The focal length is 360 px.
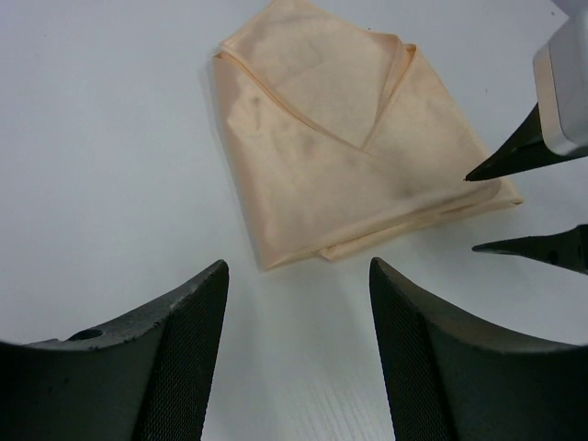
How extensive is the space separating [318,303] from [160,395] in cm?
18.4

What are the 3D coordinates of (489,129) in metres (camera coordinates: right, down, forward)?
(0.209, -0.102, 0.393)

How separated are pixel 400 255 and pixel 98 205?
9.17 inches

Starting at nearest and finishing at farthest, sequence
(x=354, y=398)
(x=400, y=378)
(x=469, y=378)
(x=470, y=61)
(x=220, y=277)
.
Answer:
(x=469, y=378) < (x=400, y=378) < (x=220, y=277) < (x=354, y=398) < (x=470, y=61)

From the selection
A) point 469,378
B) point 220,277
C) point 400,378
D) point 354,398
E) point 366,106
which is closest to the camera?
point 469,378

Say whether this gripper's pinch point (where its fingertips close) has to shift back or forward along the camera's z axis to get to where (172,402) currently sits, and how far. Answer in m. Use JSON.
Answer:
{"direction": "back", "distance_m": 0.063}

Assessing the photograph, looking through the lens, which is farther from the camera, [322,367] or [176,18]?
[176,18]

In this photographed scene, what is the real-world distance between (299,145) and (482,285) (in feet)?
0.637

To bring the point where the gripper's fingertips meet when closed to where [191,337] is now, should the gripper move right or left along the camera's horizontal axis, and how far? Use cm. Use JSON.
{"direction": "left", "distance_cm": 2.9}

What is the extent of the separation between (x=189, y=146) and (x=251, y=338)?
167 mm

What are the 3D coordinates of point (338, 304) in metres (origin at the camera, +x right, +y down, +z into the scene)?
(0.028, 0.059, 0.260)

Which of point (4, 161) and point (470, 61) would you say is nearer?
point (4, 161)

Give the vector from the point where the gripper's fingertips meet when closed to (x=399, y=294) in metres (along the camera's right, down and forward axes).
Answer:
(0.032, 0.003, -0.042)

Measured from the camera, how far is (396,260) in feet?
0.945

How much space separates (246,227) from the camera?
27.7cm

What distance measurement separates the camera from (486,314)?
0.280m

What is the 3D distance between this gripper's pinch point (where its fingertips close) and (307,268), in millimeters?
121

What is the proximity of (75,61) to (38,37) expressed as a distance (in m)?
0.047

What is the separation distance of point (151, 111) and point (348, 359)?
0.852 feet

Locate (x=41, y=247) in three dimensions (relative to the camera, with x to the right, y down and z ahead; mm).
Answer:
(-173, 17, 239)

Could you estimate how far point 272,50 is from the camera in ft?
1.259

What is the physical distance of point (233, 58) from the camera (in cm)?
36.0

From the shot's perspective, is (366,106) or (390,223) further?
(366,106)

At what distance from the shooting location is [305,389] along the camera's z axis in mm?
228

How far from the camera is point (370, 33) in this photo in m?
0.431

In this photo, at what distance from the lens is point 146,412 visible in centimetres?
7.3

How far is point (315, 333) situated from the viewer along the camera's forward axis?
24.7 cm
